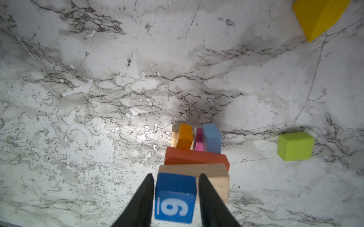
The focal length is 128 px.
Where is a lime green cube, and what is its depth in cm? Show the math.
Location: (294, 146)
Endpoints: (294, 132), (296, 160)
Size in the image = √((296 − 294)² + (160 − 132)²) = 28 px
Physical size ≈ 3.3 cm
Distance from the camera = focal length × physical size / size in the image = 128 × 3.3 / 28 = 15.1 cm
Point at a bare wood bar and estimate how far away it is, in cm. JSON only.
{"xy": [214, 177], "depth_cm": 10.1}
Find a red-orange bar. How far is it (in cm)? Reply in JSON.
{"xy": [196, 157], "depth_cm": 11.9}
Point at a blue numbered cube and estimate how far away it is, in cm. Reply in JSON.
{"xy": [175, 196], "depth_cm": 9.0}
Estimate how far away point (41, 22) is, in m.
0.14
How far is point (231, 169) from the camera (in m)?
0.19
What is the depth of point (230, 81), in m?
0.15
